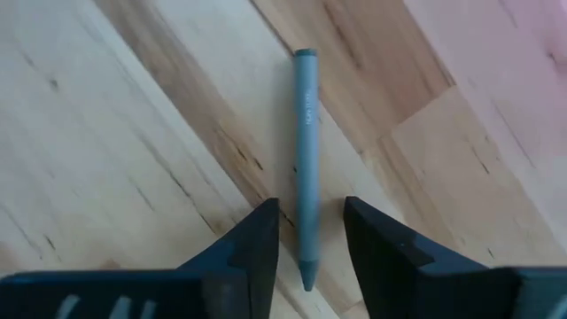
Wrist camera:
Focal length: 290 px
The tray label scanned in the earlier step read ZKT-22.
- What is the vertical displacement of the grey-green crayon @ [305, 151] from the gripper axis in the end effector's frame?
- up by 2.4 centimetres
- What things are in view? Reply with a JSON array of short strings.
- ["thin blue-grey stick", "black gripper fingers", "wood-patterned surface", "blurry pink area"]
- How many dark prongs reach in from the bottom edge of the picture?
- There are two dark prongs.
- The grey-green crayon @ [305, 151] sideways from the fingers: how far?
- left by 0.5 centimetres
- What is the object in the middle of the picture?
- It is a thin, straight blue-grey stick with a tapered lower end, like a crayon.
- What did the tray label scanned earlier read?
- It read ZKT-22.
